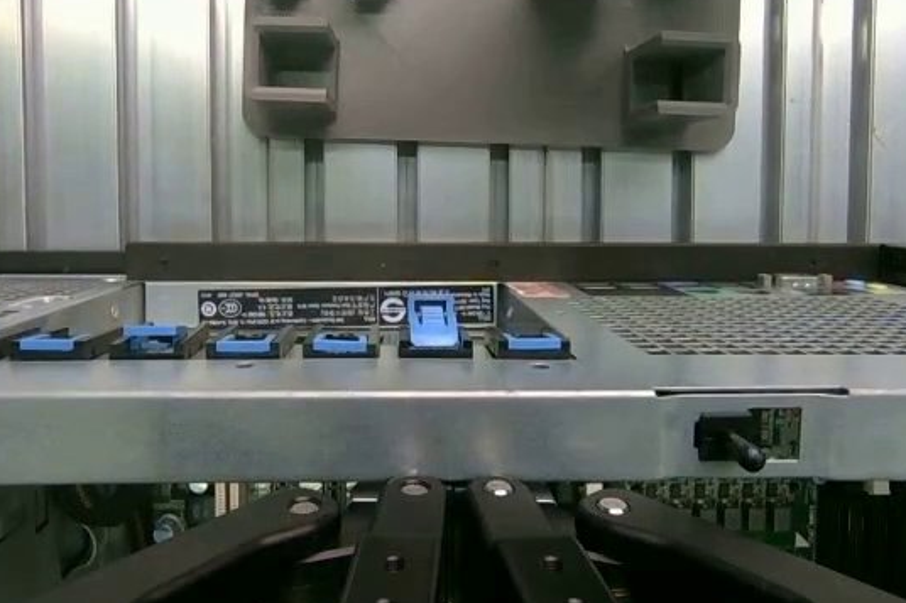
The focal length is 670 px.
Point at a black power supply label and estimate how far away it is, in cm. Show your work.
Location: (235, 308)
Edge pixels: (198, 309), (495, 304)
Span in the image = √((495 - 198)² + (309 - 304)²) = 297 px
Real span ≈ 12.0 cm
Distance = focal length · real span / span in the image = 670 · 12.0 / 297 = 27.1 cm
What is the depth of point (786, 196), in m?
0.290
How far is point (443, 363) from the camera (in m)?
0.137
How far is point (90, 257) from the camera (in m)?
0.277
